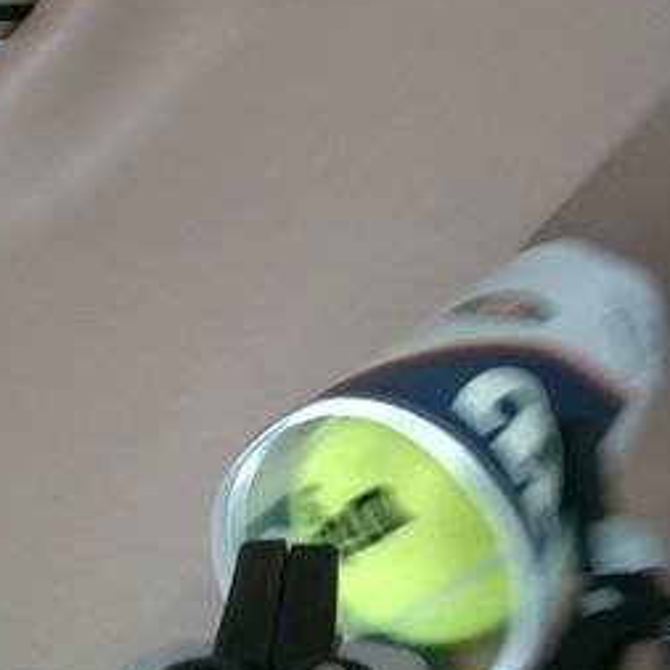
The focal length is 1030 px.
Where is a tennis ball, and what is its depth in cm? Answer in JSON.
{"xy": [422, 570], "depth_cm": 19.7}
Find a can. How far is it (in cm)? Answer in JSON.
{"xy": [552, 345], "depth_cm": 26.6}
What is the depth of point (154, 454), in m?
0.489
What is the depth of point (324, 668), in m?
0.118
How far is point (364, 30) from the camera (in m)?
0.416
